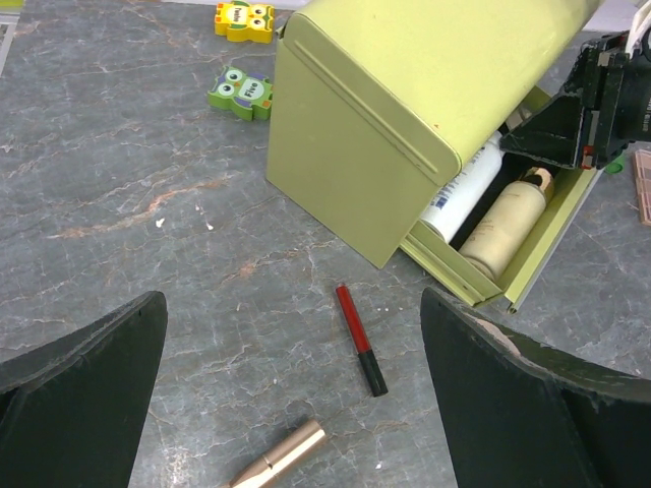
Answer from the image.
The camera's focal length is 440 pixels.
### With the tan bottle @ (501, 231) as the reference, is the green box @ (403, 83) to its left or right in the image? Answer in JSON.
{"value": "left"}

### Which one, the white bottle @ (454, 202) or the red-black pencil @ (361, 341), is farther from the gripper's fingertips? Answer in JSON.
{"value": "white bottle"}

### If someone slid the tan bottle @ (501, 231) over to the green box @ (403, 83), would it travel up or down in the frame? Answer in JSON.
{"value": "up"}

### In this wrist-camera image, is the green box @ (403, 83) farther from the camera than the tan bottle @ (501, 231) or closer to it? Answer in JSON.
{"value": "closer"}

